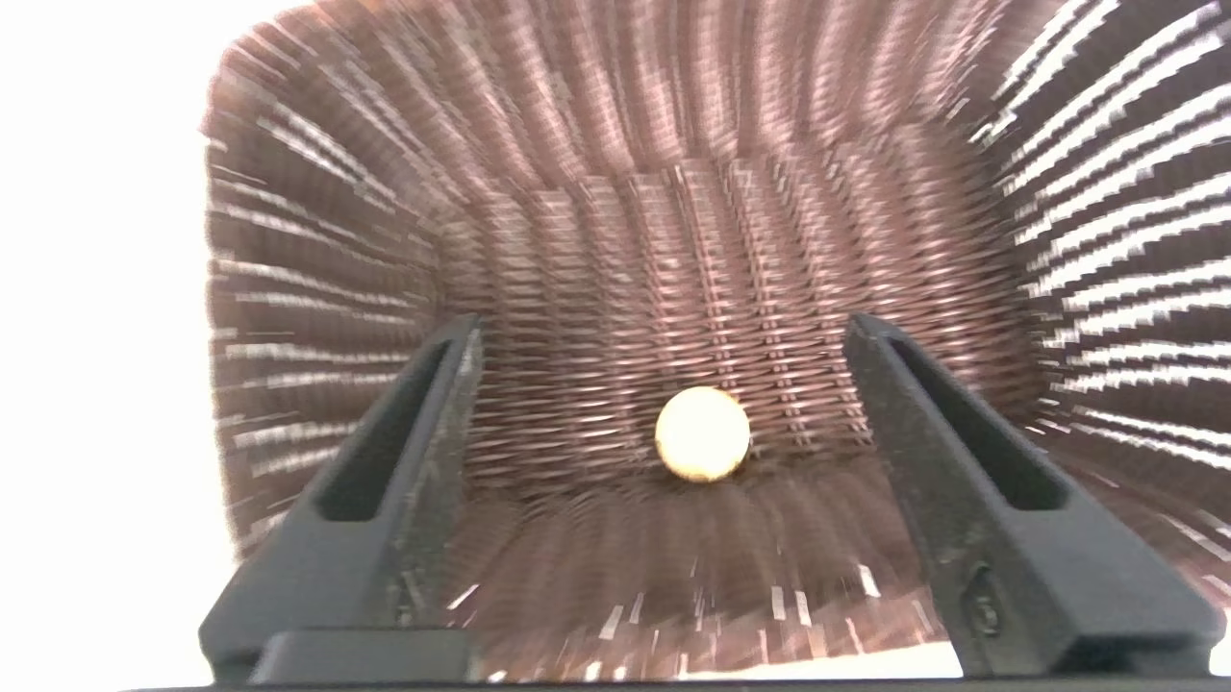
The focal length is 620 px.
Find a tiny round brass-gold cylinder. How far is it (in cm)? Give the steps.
Position in the image: (702, 433)
Edge pixels: (655, 434), (751, 434)
Size in pixels = 751 − 655 = 96 px
Real size ≈ 3.9 cm
Distance from the camera = focal length × real size / size in pixels = 620 × 3.9 / 96 = 25.2 cm
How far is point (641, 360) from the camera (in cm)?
27.2
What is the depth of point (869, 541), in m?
0.197
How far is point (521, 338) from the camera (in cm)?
27.9
